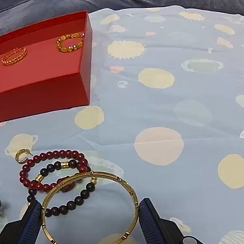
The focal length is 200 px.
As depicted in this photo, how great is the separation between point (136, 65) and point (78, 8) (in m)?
0.706

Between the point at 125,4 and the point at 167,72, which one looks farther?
the point at 125,4

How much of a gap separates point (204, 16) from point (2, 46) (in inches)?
19.03

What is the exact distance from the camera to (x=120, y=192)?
0.165 m

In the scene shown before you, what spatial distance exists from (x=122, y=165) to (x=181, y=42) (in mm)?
253

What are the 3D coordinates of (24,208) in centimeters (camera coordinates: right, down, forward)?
(-9.2, 8.2, 16.0)

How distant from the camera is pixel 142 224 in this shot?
108mm

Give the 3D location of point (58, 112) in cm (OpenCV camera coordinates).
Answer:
(-7.8, -1.4, 23.7)

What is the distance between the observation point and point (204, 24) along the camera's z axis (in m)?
0.377

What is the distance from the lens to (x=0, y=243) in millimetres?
59

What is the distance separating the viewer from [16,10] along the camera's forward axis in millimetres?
865

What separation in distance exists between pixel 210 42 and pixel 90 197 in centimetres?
33.3

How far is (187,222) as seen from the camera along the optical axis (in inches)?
5.61

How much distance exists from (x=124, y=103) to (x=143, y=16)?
0.949 feet

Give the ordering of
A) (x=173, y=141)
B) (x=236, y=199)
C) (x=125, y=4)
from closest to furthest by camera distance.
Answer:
(x=236, y=199) → (x=173, y=141) → (x=125, y=4)

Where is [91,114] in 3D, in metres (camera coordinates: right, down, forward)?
(-0.035, -0.009, 0.228)

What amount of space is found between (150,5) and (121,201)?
0.913m

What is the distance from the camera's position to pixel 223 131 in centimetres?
19.6

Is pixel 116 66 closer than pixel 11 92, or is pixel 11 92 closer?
pixel 11 92

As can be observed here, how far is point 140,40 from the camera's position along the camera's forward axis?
334 millimetres

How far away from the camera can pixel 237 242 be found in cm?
12.4

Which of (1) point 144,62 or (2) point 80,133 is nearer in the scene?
(2) point 80,133

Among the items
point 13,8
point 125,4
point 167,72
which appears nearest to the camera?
point 167,72
